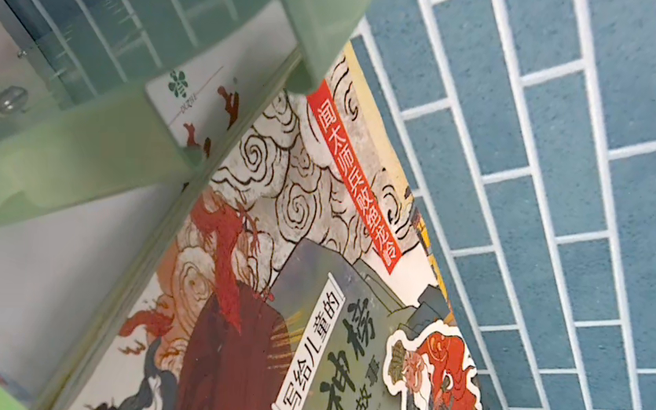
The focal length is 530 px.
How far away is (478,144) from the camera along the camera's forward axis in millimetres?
392

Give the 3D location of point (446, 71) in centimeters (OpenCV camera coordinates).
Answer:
(7.6, -7.7, 36.6)

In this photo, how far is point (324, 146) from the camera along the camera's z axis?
213 mm

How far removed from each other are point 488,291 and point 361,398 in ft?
0.97

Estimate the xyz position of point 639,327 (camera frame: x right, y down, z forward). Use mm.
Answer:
(259, 99, 440)

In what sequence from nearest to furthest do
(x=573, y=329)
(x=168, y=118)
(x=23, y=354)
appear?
(x=168, y=118) < (x=23, y=354) < (x=573, y=329)

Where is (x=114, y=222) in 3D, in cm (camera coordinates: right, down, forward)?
(-5.6, 0.5, 13.5)

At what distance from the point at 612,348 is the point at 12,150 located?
503 millimetres

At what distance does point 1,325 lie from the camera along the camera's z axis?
0.11 metres

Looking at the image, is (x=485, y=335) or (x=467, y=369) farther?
(x=485, y=335)

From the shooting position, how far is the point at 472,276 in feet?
1.53

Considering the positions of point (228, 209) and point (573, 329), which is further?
point (573, 329)

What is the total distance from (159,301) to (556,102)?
305 mm

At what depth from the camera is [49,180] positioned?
84 mm

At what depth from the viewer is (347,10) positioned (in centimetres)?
9.1

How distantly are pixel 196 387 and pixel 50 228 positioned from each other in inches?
2.06

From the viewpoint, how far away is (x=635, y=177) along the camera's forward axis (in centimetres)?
36.8

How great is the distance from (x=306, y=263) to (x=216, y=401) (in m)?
0.06

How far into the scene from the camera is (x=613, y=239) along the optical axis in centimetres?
40.0

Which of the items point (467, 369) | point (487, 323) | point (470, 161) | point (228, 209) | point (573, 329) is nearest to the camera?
point (228, 209)

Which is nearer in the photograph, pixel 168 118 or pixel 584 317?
pixel 168 118

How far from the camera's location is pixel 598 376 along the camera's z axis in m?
0.49

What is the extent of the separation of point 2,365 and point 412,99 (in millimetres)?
322
